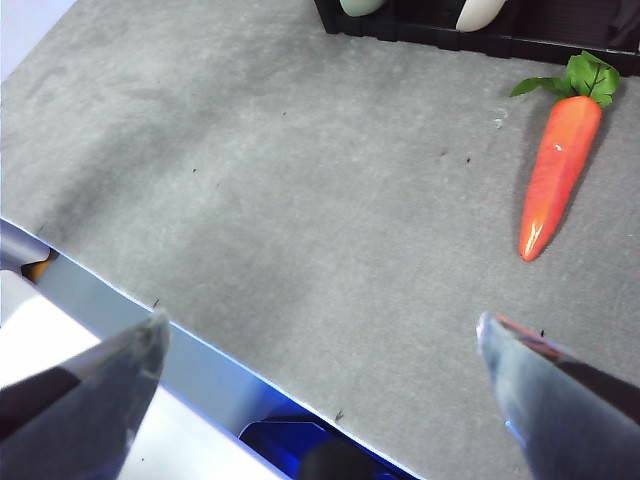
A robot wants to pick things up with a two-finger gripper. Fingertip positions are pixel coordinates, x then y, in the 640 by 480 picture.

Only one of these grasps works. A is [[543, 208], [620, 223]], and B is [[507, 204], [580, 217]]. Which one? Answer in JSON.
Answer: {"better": "B", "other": "finger_hits_object"}

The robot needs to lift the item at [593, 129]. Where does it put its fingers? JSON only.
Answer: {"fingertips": [[516, 179], [588, 193]]}

